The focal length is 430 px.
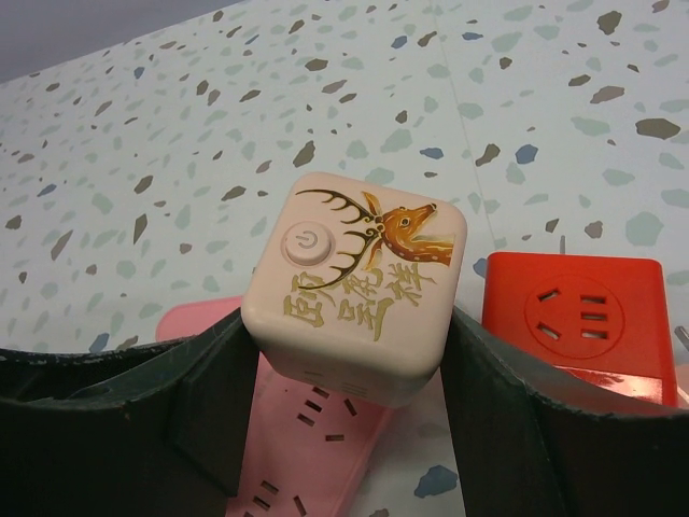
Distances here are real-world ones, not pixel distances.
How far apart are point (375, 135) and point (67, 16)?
44.7 cm

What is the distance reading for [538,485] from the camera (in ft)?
0.225

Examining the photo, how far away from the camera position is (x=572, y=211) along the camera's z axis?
0.227 m

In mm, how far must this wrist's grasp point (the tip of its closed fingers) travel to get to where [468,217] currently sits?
124

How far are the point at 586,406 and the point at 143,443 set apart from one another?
2.68 inches

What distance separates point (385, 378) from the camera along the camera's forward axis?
109 millimetres

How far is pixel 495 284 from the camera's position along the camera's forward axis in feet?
0.514

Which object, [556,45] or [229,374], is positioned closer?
[229,374]

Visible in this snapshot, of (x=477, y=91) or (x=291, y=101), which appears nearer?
(x=477, y=91)

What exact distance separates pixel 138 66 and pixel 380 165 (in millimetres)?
327

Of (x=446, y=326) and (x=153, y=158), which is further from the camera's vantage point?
(x=153, y=158)

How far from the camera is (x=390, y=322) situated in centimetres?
10.7

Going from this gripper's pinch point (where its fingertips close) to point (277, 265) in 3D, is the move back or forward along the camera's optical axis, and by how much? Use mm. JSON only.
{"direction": "back", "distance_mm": 35}

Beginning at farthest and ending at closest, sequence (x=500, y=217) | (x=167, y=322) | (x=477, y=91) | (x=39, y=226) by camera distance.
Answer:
(x=39, y=226), (x=477, y=91), (x=500, y=217), (x=167, y=322)

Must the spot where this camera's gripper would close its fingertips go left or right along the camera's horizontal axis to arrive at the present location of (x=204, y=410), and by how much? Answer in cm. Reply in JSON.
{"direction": "left", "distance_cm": 3.1}

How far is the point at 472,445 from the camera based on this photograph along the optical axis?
10.6cm

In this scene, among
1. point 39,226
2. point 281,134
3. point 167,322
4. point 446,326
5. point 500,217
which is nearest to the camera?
point 446,326

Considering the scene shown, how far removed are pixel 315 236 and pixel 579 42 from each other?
0.278 metres

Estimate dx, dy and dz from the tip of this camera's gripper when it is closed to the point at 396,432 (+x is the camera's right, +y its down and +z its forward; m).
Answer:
(0.022, 0.060, 0.048)

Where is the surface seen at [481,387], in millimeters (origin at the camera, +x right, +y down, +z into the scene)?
(29, 28, 97)

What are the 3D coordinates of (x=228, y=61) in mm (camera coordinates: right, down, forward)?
(-117, -191, 396)

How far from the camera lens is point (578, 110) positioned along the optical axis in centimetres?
25.9

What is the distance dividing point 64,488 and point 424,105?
0.294m

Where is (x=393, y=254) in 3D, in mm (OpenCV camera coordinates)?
(11, -3, 114)

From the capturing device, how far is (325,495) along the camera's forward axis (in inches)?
6.37

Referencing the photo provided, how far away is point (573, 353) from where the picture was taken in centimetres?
13.7

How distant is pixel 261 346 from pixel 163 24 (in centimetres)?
50.8
